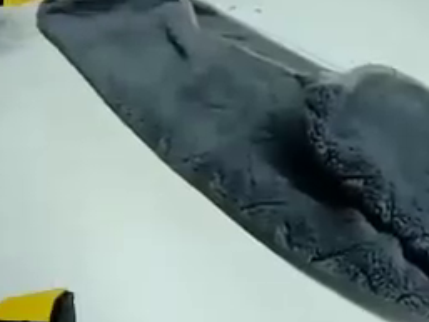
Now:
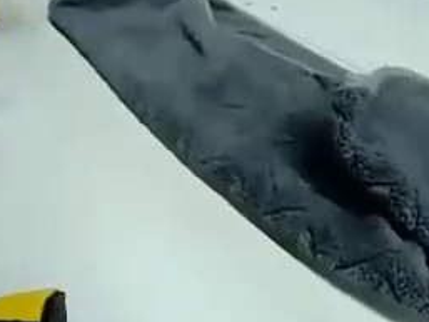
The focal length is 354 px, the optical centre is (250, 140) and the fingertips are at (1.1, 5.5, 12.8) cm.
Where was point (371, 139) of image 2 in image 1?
[346, 134]
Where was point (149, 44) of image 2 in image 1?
[134, 48]
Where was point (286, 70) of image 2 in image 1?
[267, 71]
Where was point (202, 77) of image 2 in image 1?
[185, 79]
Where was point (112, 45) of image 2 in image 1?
[98, 51]
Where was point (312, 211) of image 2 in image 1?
[290, 205]
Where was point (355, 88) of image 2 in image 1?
[328, 85]
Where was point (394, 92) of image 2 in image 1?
[377, 90]
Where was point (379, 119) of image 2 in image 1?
[357, 115]
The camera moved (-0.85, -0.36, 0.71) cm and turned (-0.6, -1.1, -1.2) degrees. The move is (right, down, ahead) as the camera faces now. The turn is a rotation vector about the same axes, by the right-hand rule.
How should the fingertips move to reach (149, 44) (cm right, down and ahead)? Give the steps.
Same point in image 1: (134, 48)
Lens distortion: too large to triangulate
Estimated depth ≈ 30.0 cm
Right of the camera ≈ -9.0 cm
Down from the camera ≈ -8.6 cm
From the fingertips = (right, down, depth) - fingertips = (-9.0, -8.6, 30.0) - (1.1, 5.5, 12.8) = (-10.1, -14.1, 17.2) cm
Between the fingers? no
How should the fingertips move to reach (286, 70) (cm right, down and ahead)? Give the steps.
Same point in image 1: (267, 71)
Lens distortion: small
With the camera's turn undone = (267, 71) rotated by (0.6, 1.1, 1.2) degrees = (275, 68)
Disparity in x = 275 - 286 = -11 px
Pixels from centre = 275 - 250 = 25 px
Depth = (focal length · move right - pixels from centre · move ahead) / disparity = (354 · (-0.85) - 25 · 0.71) / (-11) = (-300.9 - 17.75) / (-11) = -318.65 / (-11) = 29.0 cm
Right of the camera = (x - centre x) · depth / focal length = (286 - 250) · 29.0 / 354 = 2.9 cm
Down from the camera = (y - centre y) · depth / focal length = (70 - 140) · 29.0 / 354 = -5.7 cm
From the fingertips = (right, down, depth) - fingertips = (2.9, -5.7, 29.0) - (1.1, 5.5, 12.8) = (1.8, -11.2, 16.2) cm
Between the fingers? no
